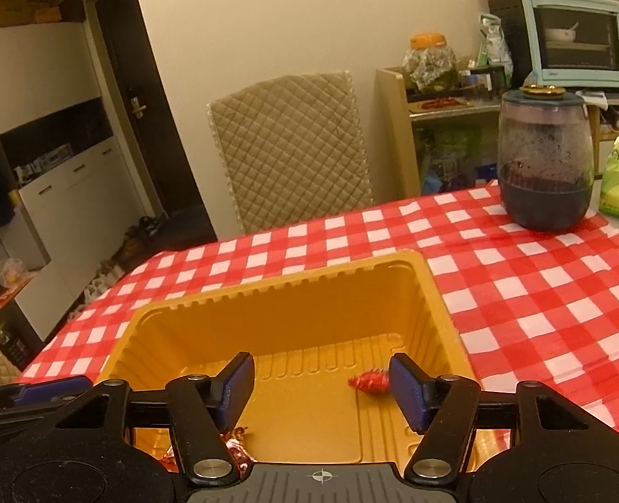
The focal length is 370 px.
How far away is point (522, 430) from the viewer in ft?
0.201

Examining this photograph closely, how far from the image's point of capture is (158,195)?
3095 mm

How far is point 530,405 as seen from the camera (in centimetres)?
7.1

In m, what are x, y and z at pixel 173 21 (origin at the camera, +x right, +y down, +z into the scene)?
(-0.481, -0.813, 1.073)

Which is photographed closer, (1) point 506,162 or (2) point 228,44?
(1) point 506,162

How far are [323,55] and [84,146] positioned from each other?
2211 mm

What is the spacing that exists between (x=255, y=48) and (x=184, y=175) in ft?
6.782

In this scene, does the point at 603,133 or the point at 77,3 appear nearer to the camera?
the point at 603,133

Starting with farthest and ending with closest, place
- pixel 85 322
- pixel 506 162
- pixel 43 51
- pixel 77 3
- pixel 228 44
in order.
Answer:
pixel 77 3, pixel 43 51, pixel 228 44, pixel 85 322, pixel 506 162

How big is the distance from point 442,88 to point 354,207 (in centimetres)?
45.1

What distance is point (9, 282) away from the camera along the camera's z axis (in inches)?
65.64

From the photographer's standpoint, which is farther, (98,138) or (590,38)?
(98,138)

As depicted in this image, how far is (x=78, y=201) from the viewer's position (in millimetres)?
2187

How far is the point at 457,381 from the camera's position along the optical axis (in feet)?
0.293

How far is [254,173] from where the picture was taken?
1083 millimetres

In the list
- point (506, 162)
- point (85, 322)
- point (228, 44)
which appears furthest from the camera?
point (228, 44)

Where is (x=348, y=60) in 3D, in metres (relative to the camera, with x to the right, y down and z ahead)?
(0.123, -0.635, 1.119)

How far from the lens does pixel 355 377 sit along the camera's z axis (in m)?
0.282

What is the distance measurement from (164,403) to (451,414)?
68 mm

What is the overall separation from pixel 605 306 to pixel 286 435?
0.979 ft

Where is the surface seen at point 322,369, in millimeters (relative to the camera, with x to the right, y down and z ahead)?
(11, 98, 301)

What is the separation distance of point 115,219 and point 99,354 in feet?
8.337

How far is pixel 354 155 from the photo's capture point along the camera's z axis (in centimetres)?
105.6
